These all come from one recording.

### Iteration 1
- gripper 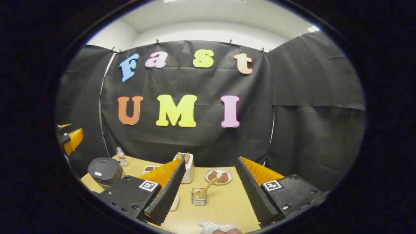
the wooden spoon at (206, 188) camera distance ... 37.3 centimeters
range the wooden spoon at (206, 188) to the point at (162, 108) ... 78.3 centimeters

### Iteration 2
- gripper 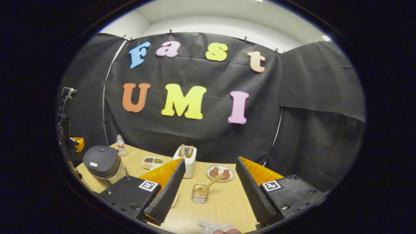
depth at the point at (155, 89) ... 79.6 centimeters
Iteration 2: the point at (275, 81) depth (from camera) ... 83.4 centimeters
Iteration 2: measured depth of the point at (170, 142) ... 85.4 centimeters
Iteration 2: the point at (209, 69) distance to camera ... 82.3 centimeters
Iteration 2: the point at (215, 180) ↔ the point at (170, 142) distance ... 61.3 centimeters
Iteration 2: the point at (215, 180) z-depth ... 37.3 centimeters
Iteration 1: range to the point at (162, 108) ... 85.7 centimeters
